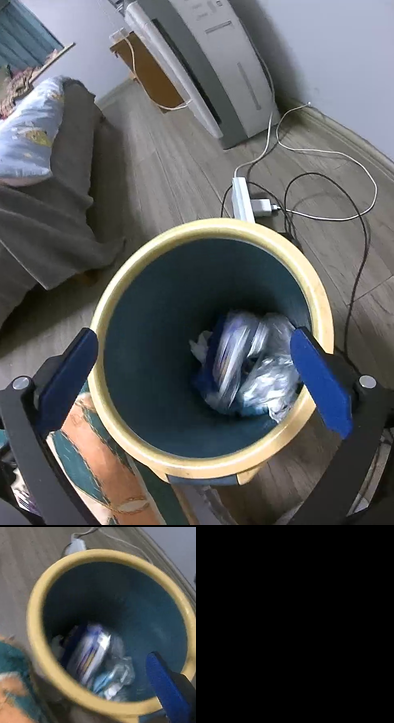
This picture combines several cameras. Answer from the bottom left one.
Work out how far the spot at <34, 578> is from the camera's viewpoint. I need it in mm.
603
Work out how far the spot at <23, 605> is from the camera's viewpoint. I need it in mm.
543
Work out how far the spot at <9, 626> is from the camera's viewpoint. I need it in mm.
498
Work out how far the spot at <141, 550> is from the camera's viewpoint. I need it in mm.
717
